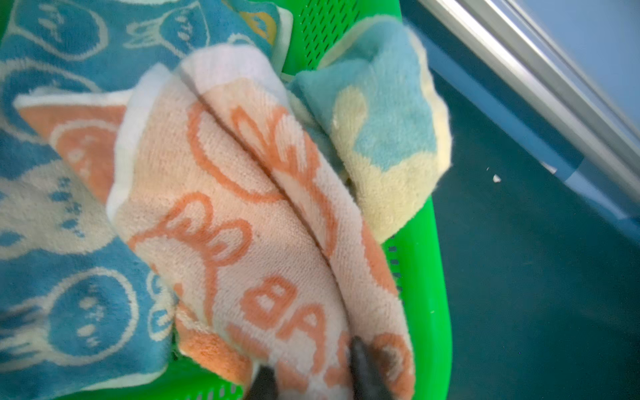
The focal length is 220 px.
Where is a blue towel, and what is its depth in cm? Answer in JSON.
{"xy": [68, 304], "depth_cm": 12.3}
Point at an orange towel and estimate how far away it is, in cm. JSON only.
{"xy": [242, 214], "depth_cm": 9.4}
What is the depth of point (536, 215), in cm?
29.4
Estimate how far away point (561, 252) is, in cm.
30.0
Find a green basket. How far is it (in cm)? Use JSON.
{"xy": [425, 277], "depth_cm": 11.4}
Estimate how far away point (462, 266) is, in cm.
24.9
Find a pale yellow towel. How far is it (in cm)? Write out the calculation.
Position in the image: (381, 121)
Edge pixels: (337, 153), (434, 90)
Apparent span = sqrt((434 - 337)^2 + (153 - 90)^2) = 116 px
Actual span ≈ 4.4 cm
Distance = focal length * actual span / apparent span = 220 * 4.4 / 116 = 8.3 cm
